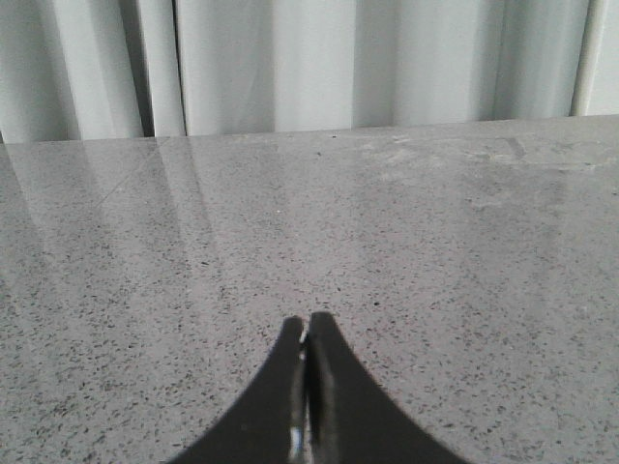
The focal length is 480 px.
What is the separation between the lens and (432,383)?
22.0 cm

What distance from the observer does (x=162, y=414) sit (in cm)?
21.2

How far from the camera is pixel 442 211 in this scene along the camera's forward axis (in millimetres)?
392

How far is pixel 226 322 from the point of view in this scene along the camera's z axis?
0.270 metres

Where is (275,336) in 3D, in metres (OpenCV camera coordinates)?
(-0.017, 0.062, 0.256)

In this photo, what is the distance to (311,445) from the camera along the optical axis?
9.7 cm

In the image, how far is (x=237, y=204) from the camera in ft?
1.401

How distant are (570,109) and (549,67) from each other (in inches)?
2.84

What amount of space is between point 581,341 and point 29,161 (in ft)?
1.935

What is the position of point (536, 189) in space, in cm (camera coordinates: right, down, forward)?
(20.3, -2.7, 42.3)

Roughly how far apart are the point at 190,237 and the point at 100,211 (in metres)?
0.111

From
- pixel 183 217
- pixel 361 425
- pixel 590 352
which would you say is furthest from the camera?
pixel 183 217

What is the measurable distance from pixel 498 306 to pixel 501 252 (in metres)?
0.067

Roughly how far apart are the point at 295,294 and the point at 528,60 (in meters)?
0.520

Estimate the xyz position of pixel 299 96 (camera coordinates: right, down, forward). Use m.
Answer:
(-0.009, -0.167, 0.640)

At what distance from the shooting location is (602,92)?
62.8cm

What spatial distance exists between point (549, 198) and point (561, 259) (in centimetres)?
10.6

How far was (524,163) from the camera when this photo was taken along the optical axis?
48.7cm

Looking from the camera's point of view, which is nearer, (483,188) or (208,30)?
(483,188)

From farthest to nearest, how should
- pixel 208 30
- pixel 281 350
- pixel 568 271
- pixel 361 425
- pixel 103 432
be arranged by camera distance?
pixel 208 30 → pixel 568 271 → pixel 103 432 → pixel 281 350 → pixel 361 425

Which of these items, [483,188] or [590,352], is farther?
[483,188]

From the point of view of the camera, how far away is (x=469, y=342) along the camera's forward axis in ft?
0.802

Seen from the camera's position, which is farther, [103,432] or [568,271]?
[568,271]
